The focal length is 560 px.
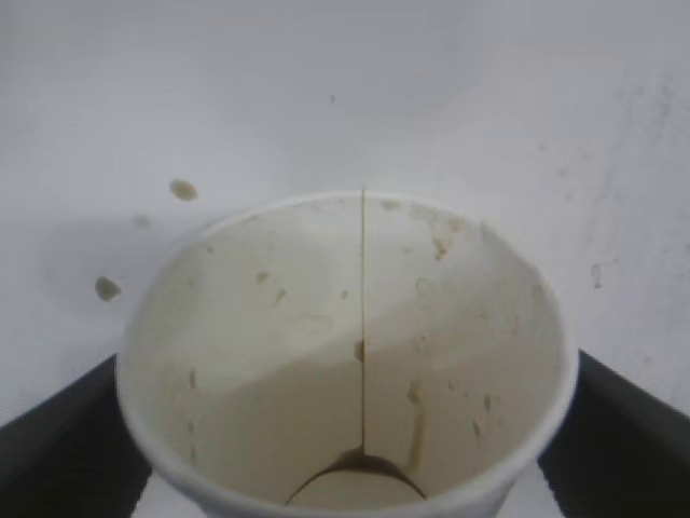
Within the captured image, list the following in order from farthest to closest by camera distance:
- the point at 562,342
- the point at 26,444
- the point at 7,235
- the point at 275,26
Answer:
the point at 7,235
the point at 275,26
the point at 562,342
the point at 26,444

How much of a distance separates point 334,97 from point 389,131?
0.018 meters

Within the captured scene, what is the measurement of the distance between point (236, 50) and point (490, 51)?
0.218 ft

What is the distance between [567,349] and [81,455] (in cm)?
8.8

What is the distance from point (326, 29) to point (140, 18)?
4.8 centimetres

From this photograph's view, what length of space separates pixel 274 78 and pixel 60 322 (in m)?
0.118

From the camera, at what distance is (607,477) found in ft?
0.299

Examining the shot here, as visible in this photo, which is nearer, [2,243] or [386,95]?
[386,95]

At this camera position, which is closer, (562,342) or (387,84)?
(562,342)

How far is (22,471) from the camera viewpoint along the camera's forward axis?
71 mm

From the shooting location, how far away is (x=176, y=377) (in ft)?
0.368

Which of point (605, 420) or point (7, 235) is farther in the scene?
point (7, 235)

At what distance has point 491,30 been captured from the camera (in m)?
0.142

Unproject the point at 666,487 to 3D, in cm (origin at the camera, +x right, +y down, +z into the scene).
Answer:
(4.2, 3.2, 7.5)

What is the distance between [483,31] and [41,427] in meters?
0.129

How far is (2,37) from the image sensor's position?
0.490 ft

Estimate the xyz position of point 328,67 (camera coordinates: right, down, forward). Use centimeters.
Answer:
(-0.6, -4.8, 15.1)

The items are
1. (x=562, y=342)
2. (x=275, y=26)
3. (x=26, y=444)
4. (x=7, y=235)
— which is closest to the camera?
(x=26, y=444)

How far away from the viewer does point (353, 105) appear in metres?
0.153

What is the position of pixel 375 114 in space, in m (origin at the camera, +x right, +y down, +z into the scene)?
(0.007, -0.036, 0.153)

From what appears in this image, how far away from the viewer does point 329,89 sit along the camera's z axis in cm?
15.2

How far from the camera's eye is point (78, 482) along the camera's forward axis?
3.35 inches

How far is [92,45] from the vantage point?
0.150 m
